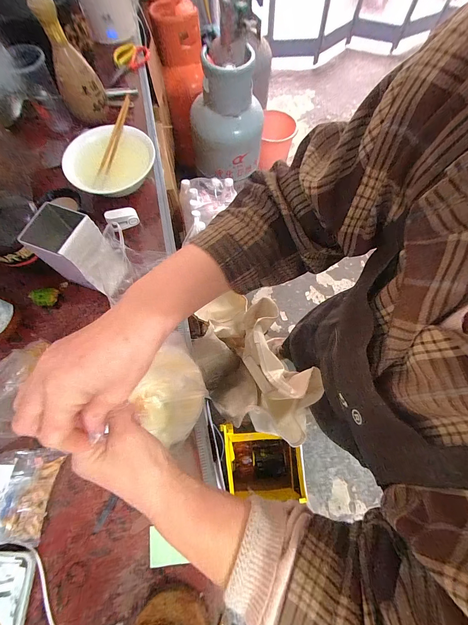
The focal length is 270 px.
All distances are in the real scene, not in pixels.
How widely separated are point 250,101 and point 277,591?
53.61 inches

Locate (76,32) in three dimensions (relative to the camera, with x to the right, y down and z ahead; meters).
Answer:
(-0.389, -0.692, 0.661)

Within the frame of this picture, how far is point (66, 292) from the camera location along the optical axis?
0.546m

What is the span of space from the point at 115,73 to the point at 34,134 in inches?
12.33

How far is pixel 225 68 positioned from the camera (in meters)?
0.901

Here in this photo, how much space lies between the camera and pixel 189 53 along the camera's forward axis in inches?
47.59

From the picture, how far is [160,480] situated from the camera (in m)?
0.227

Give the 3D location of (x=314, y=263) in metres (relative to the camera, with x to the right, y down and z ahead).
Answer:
(0.092, -0.056, 0.306)

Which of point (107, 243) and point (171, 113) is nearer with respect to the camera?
point (107, 243)

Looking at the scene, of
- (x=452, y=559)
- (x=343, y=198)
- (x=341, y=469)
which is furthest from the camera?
(x=341, y=469)

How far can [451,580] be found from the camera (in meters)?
0.135

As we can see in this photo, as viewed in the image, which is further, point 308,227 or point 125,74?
point 125,74

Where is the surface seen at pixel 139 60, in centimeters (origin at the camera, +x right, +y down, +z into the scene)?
(-26.6, -71.0, 75.3)

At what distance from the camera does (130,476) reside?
22.4cm

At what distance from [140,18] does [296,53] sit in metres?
1.238

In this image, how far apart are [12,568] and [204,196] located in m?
0.958

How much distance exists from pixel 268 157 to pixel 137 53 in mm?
883

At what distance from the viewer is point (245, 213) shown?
271 millimetres

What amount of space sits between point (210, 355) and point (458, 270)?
617 mm

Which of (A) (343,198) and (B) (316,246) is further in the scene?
(B) (316,246)

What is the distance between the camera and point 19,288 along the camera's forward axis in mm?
528

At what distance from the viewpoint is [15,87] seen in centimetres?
67.0

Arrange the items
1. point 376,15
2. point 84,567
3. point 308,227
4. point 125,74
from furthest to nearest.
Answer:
point 376,15 → point 125,74 → point 84,567 → point 308,227
